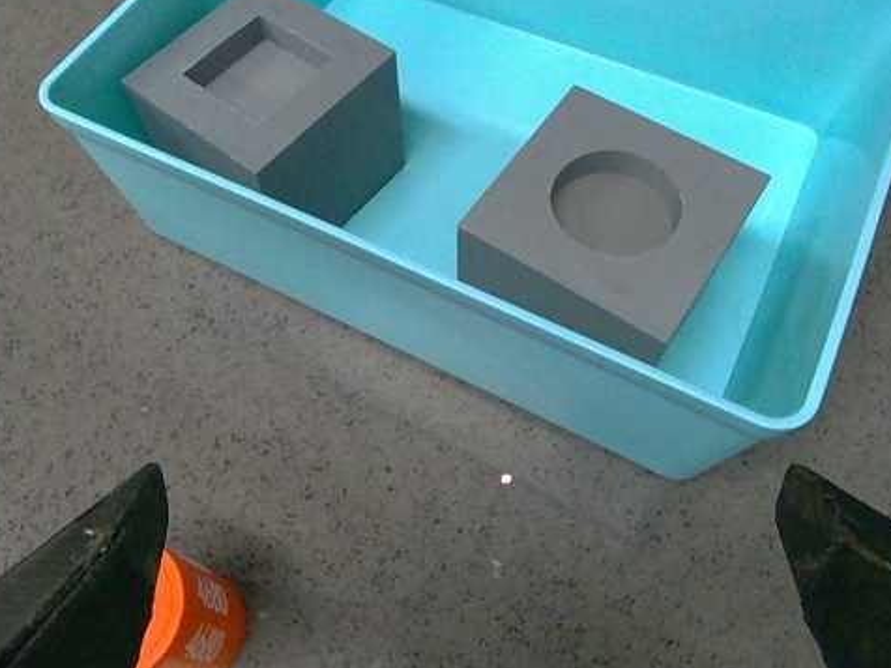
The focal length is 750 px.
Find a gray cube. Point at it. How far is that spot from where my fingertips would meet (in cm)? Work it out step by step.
Where the fingertips would meet: pixel (454, 484), depth ≈ 10.0 cm
Gray cube: pixel (272, 94), depth ≈ 34.7 cm
Ahead = object depth - fingertip depth = 34.7 - 10.0 = 24.7 cm
Right of the fingertips ≈ -6.6 cm
Down from the fingertips ≈ -12.7 cm
Total distance = √(ahead² + right² + down²) = √(24.7² + (-6.6)² + (-12.7)²) = 28.5 cm
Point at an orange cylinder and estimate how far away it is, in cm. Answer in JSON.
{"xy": [193, 640], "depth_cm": 24.3}
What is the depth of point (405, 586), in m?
0.31
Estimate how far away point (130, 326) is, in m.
0.37
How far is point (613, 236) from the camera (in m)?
0.29
